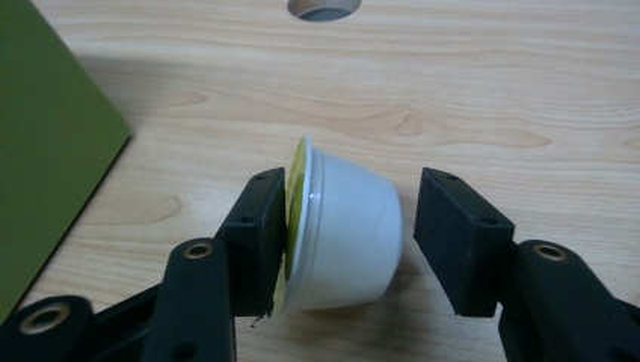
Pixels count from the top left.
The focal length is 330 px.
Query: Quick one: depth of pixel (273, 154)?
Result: 14.7 cm
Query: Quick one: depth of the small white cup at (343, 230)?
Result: 7.6 cm
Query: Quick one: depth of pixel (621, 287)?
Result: 10.5 cm
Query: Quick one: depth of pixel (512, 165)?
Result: 13.4 cm
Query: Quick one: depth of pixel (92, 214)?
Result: 13.6 cm
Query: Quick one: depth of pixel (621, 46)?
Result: 17.1 cm
